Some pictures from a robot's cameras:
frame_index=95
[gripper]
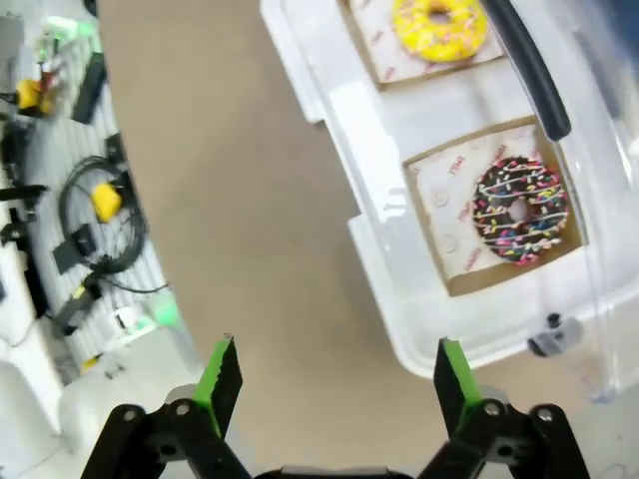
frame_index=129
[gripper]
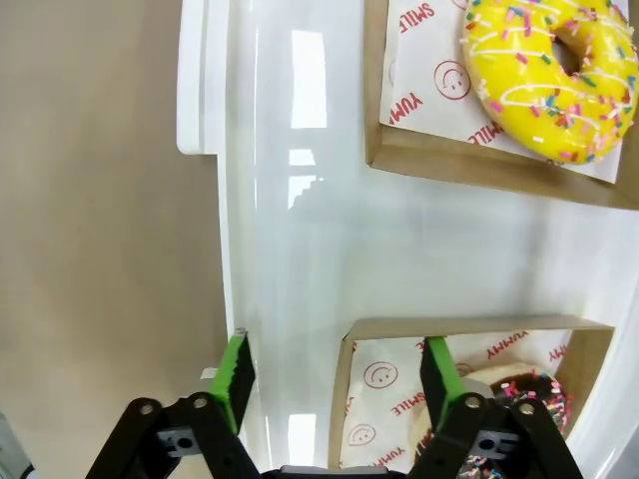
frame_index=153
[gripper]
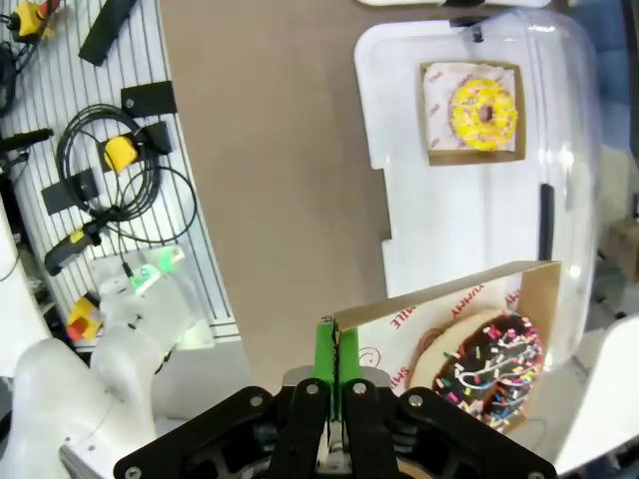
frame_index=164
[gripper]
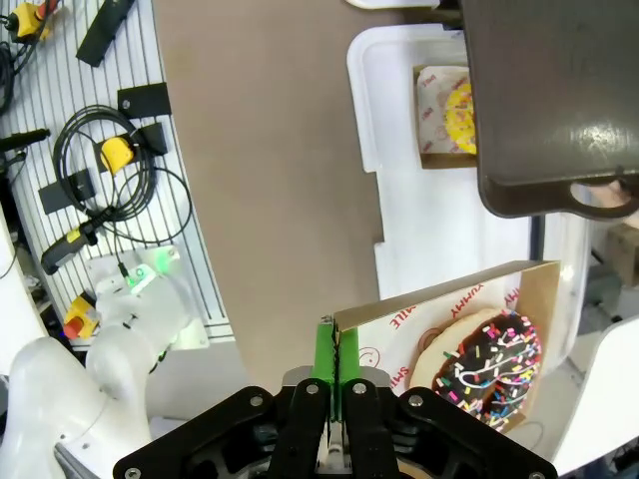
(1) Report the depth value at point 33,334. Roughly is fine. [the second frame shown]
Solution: 19 centimeters.
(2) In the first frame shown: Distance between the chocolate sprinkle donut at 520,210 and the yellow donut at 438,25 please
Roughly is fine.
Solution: 19 centimeters.
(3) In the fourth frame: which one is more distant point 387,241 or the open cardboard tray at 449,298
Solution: Point 387,241.
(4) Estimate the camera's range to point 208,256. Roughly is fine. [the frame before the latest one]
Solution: 67 centimeters.
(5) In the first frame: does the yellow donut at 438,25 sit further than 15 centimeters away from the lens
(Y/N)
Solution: Y.
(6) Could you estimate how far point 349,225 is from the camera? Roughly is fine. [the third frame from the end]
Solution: 16 centimeters.
